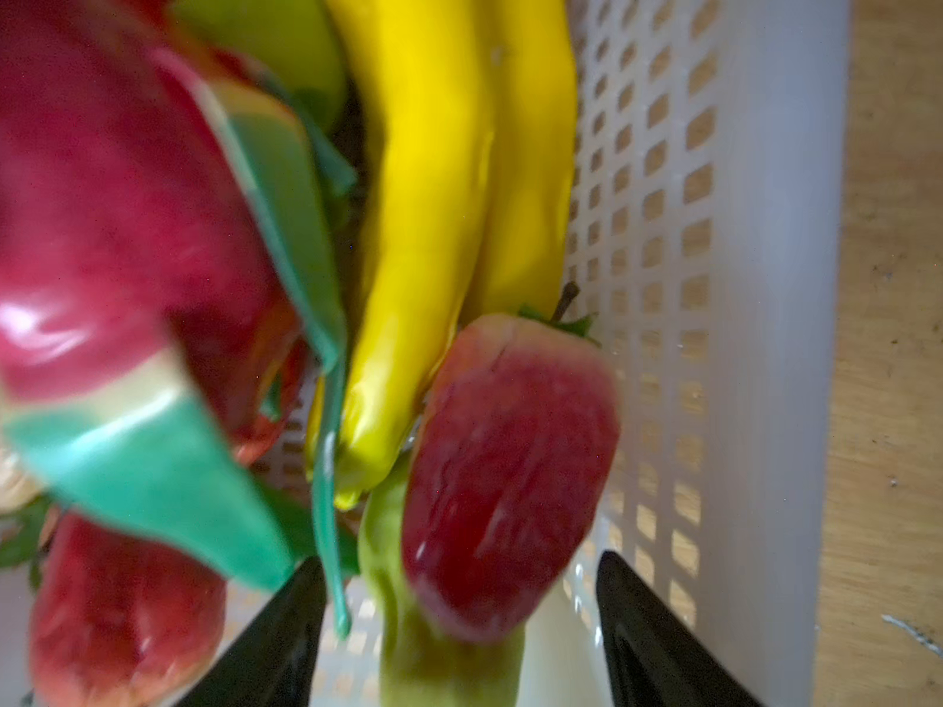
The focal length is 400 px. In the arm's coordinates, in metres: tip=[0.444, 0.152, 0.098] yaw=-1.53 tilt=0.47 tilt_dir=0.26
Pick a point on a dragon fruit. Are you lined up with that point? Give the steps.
Dragon fruit: pixel (81, 214)
Going straight down, the gripper lands at: (452, 574)
Gap right in the picture ≈ -0.057 m
Gap up in the picture ≈ 0.071 m
Picture right, in the arm's axes = (cos(yaw), sin(yaw)) = (cos(-1.53), sin(-1.53)) = (0.041, -0.999)
Picture up, in the arm's axes = (-sin(yaw), cos(yaw)) = (0.999, 0.041)
Move = gap right * picture right + gap up * picture up = -0.057 * (0.041, -0.999) + 0.071 * (0.999, 0.041) = (0.069, 0.060) m
New position = tip + move = (0.444, 0.152) + (0.069, 0.060) = (0.513, 0.212) m
Length of the move = sqrt(0.069^2 + 0.060^2) = 0.091 m
Lined up (within 0.02 m)? 0.091 >= 0.02, so no
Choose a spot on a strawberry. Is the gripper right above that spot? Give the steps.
Strawberry: pixel (510, 478)
Going straight down, the gripper lands at: (452, 574)
Gap right in the picture ≈ 0.014 m
Gap up in the picture ≈ 0.023 m
Picture right, in the arm's axes = (cos(yaw), sin(yaw)) = (cos(-1.53), sin(-1.53)) = (0.041, -0.999)
Picture up, in the arm's axes = (-sin(yaw), cos(yaw)) = (0.999, 0.041)
Move = gap right * picture right + gap up * picture up = 0.014 * (0.041, -0.999) + 0.023 * (0.999, 0.041) = (0.024, -0.013) m
New position = tip + move = (0.444, 0.152) + (0.024, -0.013) = (0.468, 0.139) m
Length of the move = sqrt(0.024^2 + (-0.013)^2) = 0.027 m
Lined up (within 0.02 m)? 0.027 >= 0.02, so no
